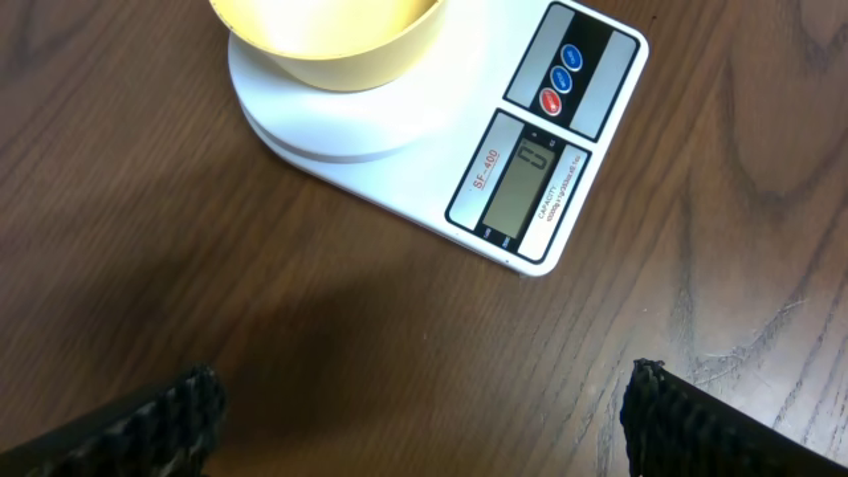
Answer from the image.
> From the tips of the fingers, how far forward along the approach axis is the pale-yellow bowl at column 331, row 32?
0.176 m
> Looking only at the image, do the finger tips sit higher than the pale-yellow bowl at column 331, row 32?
no
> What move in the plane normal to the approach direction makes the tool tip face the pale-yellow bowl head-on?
left: 0.049 m, up: 0.071 m
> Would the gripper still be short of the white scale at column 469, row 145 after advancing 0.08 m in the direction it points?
yes
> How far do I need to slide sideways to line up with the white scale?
right: 0.023 m
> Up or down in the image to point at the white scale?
up
